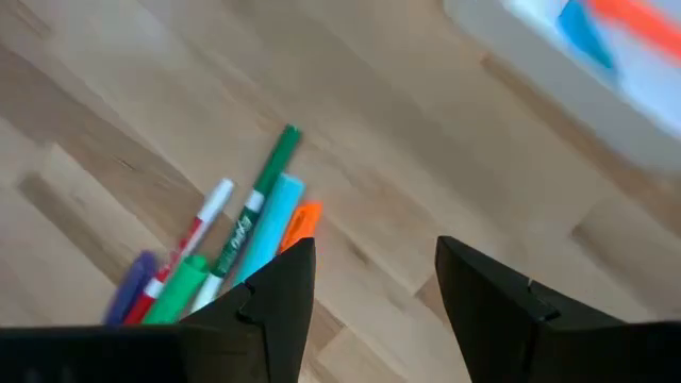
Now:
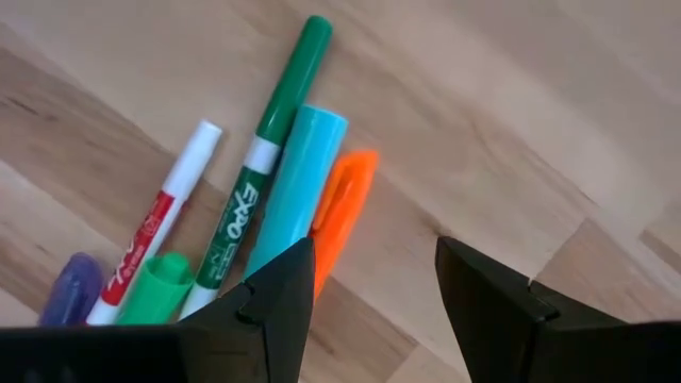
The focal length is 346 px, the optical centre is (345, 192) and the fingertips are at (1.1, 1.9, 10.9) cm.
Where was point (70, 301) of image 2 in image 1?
[137, 278]
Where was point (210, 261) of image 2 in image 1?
[220, 260]
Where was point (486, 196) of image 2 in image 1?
[390, 233]
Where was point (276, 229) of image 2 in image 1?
[258, 245]
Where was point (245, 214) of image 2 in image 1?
[242, 234]
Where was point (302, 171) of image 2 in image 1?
[276, 212]
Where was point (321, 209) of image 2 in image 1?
[286, 234]
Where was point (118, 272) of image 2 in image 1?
[167, 263]
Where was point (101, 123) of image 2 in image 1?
[166, 175]
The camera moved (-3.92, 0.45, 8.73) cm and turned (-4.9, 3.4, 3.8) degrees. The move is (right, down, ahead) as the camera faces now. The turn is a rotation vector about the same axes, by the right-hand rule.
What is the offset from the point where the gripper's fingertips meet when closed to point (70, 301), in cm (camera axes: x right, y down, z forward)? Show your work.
Same point in image 1: (137, 278)
Lens distortion: small
Without the rotation = (137, 278) rotated by (4.9, -3.4, -3.8) degrees = (118, 264)
Disparity in x = 118 - 70 = 48 px
Pixels from centre = 118 - 345 = -227 px
Depth = (focal length * move right - pixels from centre * move ahead) / disparity = (346 * (-3.92) - (-227) * 8.73) / 48 = (-1356.32 - (-1981.71)) / 48 = 625.39 / 48 = 13.0 cm
Right of the camera: about -10.5 cm
Down from the camera: about 4.1 cm
Offset = (right, down, depth) - fingertips = (-10.5, 4.1, 13.0) - (1.1, 1.9, 10.9) = (-11.6, 2.2, 2.1) cm
Between the fingers? no
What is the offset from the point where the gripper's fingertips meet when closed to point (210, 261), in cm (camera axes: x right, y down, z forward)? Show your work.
Same point in image 1: (220, 260)
Lens distortion: small
Without the rotation = (220, 260) rotated by (4.9, -3.4, -3.8) degrees = (202, 240)
Disparity in y = 240 - 261 = -21 px
Pixels from centre = 240 - 192 = 48 px
Depth = (focal length * move down - pixels from centre * move ahead) / disparity = (346 * 0.45 - 48 * 8.73) / (-21) = (155.7 - 419.04) / (-21) = -263.34 / (-21) = 12.5 cm
Right of the camera = (x - centre x) * depth / focal length = (210 - 345) * 12.5 / 346 = -4.9 cm
Down from the camera = (y - centre y) * depth / focal length = (261 - 192) * 12.5 / 346 = 2.5 cm
Offset = (right, down, depth) - fingertips = (-4.9, 2.5, 12.5) - (1.1, 1.9, 10.9) = (-6.0, 0.6, 1.6) cm
Between the fingers? no
